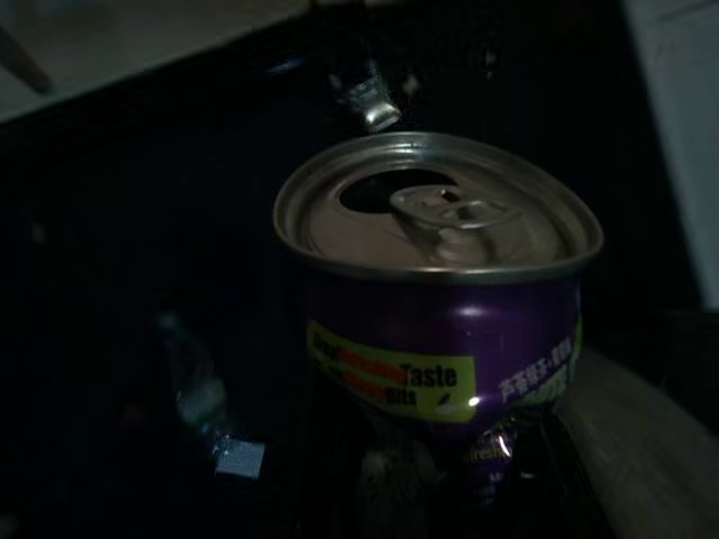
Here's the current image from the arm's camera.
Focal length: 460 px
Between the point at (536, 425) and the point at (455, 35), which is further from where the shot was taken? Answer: point at (455, 35)
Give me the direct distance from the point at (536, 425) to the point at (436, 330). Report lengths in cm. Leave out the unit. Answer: 2.2
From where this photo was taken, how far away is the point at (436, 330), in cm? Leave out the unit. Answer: 6.2
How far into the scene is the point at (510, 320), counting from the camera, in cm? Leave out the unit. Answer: 6.8
